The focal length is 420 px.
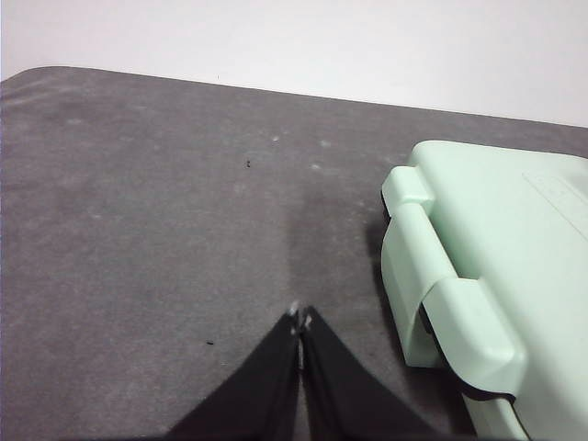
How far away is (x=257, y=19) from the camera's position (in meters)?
0.621

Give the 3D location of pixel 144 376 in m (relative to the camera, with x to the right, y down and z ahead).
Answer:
(-0.085, 0.084, 0.227)

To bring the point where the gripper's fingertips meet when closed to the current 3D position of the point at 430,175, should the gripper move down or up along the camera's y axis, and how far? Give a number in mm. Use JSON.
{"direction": "up", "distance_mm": 62}

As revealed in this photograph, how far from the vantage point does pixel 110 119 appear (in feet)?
1.648

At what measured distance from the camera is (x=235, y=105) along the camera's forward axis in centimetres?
60.5

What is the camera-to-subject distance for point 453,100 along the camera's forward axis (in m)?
0.705

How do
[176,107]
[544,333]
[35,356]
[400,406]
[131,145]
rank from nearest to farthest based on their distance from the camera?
[400,406], [544,333], [35,356], [131,145], [176,107]

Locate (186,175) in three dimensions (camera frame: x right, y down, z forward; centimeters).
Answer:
(-11.4, -4.5, 41.4)

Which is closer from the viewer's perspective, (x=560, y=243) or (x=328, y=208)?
(x=560, y=243)

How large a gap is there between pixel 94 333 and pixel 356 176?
30.5 centimetres

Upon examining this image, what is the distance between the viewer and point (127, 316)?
0.850 ft

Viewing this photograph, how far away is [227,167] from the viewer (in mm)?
439

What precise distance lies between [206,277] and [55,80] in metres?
0.469

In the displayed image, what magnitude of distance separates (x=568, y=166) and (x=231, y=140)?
34.3 centimetres

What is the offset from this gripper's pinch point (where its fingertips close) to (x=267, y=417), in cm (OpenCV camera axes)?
(-0.7, 0.4, -5.1)

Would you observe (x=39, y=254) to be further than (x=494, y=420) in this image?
Yes

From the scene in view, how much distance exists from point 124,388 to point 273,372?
171 millimetres

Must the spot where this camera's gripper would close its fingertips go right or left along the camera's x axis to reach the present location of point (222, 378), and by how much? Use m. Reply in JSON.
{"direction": "left", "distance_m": 0.044}

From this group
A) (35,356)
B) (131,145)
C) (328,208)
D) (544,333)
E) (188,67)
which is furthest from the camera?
(188,67)

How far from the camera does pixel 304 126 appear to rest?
1.868ft

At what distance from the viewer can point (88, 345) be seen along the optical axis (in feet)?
0.782

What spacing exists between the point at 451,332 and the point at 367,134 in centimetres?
41.7

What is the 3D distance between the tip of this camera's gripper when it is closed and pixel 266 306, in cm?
16.2

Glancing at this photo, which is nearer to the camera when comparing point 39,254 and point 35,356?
point 35,356

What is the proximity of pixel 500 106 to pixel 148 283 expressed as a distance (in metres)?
0.662

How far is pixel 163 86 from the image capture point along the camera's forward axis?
631mm

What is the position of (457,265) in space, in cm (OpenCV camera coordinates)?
(8.7, 2.5, 23.2)
